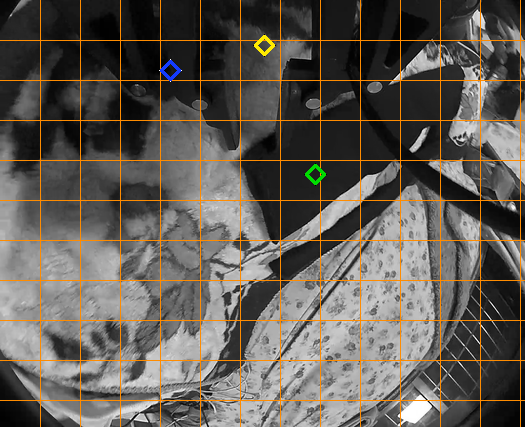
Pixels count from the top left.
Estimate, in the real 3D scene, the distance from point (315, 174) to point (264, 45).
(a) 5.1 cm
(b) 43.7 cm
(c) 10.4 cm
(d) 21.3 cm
(c) 10.4 cm
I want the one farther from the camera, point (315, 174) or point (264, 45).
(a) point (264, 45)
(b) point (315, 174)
(b) point (315, 174)
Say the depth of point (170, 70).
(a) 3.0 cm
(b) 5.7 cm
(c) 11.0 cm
(b) 5.7 cm
